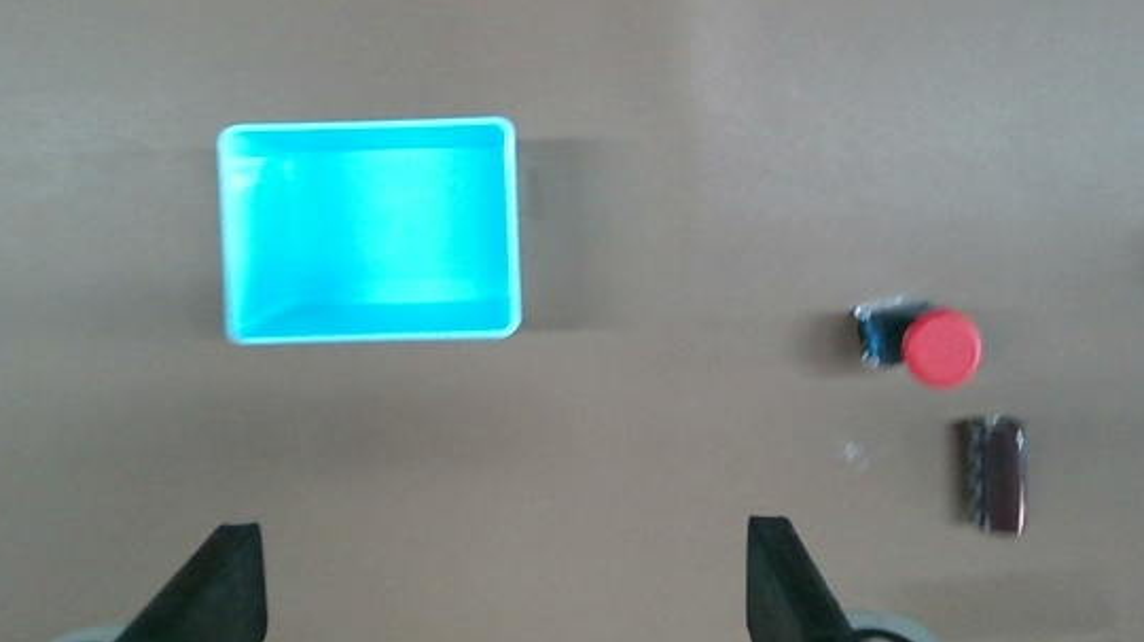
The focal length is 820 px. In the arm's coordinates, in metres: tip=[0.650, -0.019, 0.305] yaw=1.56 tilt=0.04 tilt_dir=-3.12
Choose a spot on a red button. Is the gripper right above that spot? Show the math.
Red button: pixel (943, 346)
Where the gripper would land: (546, 313)
Error right in the picture: about 0.198 m
Error up in the picture: about -0.011 m
Picture right, in the arm's axes = (cos(yaw), sin(yaw)) = (cos(1.56), sin(1.56)) = (0.011, 1.000)
Picture up, in the arm's axes = (-sin(yaw), cos(yaw)) = (-1.000, 0.011)
Move = error right * picture right + error up * picture up = 0.198 * (0.011, 1.000) + (-0.011) * (-1.000, 0.011) = (0.013, 0.198) m
Target = tip + move = (0.650, -0.019) + (0.013, 0.198) = (0.663, 0.179) m
Length of the move = sqrt(0.013^2 + 0.198^2) = 0.198 m
Lined up (within 0.02 m)? 0.198 >= 0.02, so no
